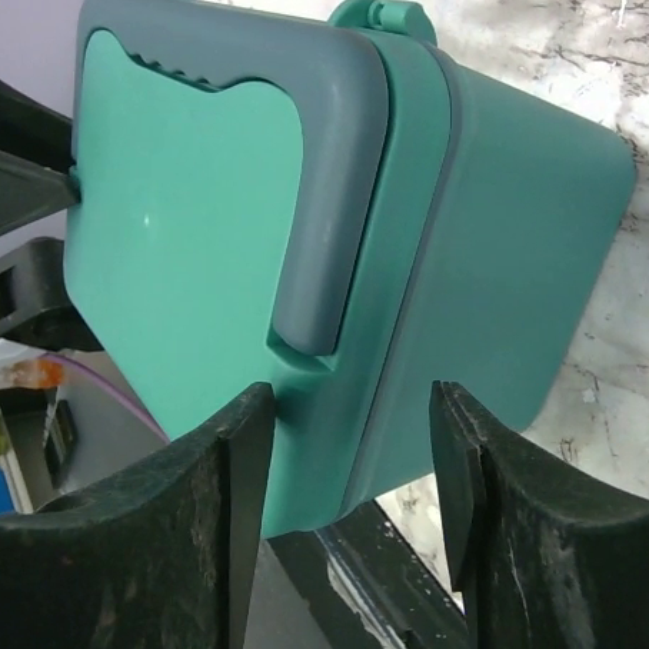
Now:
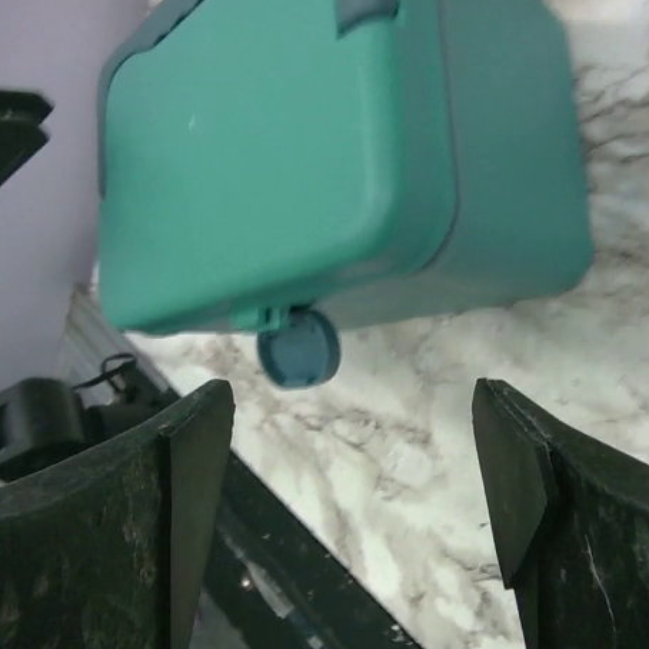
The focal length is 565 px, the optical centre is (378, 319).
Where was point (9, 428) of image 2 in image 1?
[17, 292]
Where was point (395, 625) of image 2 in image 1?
[387, 522]
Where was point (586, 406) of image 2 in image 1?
[616, 345]
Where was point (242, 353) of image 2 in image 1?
hidden
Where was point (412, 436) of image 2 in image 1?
hidden
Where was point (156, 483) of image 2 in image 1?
on the gripper
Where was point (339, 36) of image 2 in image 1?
moved
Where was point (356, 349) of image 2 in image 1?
hidden
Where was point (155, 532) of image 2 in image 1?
on the gripper
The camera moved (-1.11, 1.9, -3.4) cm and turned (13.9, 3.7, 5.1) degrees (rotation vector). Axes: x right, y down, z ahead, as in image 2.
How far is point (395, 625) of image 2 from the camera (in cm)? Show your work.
In image 1: (387, 522)
Lens distortion: small
Without the rotation = (387, 522) rotated by (-13.9, -3.7, -5.1) degrees = (376, 695)
Parallax in y = 695 - 625 = 70 px
Pixels from centre = 695 - 319 = 376 px
Depth = (focal length * move down - pixels from centre * move ahead) / parallax = (565 * 1.9 - 376 * (-3.4)) / 70 = (1073.5 - (-1278.4)) / 70 = 2351.9 / 70 = 33.6 cm
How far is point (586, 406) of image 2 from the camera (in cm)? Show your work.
In image 1: (616, 345)
Lens distortion: small
Without the rotation = (616, 345) rotated by (-13.9, -3.7, -5.1) degrees = (589, 464)
Parallax in y = 464 - 406 = 58 px
Pixels from centre = 464 - 319 = 145 px
Depth = (focal length * move down - pixels from centre * move ahead) / parallax = (565 * 1.9 - 145 * (-3.4)) / 58 = (1073.5 - (-493)) / 58 = 1566.5 / 58 = 27.0 cm
